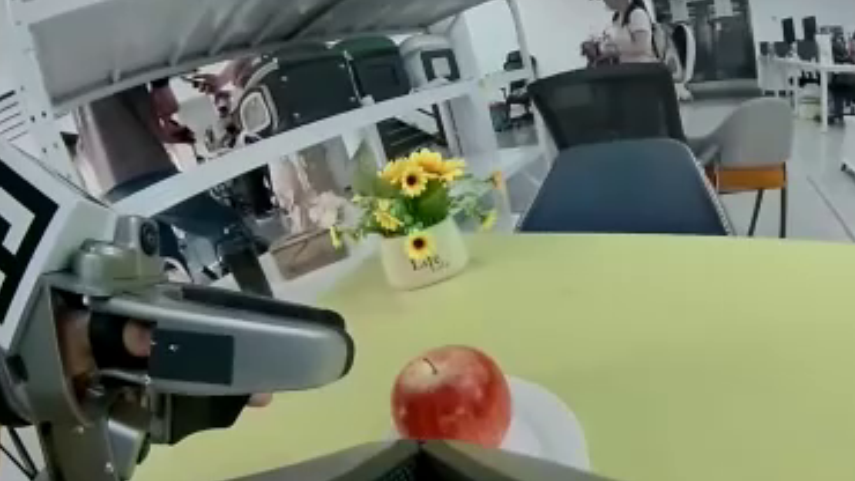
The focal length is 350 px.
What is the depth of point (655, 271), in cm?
35.2
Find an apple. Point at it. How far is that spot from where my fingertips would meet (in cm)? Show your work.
Where the fingertips would meet: pixel (394, 437), depth ≈ 10.7 cm
Apple: pixel (451, 391), depth ≈ 20.3 cm
Forward = object depth - fingertip depth = 20.3 - 10.7 = 9.6 cm
Right of the fingertips ≈ 2.8 cm
Down from the fingertips ≈ 1.9 cm
Total distance = √(forward² + right² + down²) = √(9.6² + 2.8² + 1.9²) = 10.2 cm
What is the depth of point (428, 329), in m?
0.395
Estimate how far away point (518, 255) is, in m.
0.482
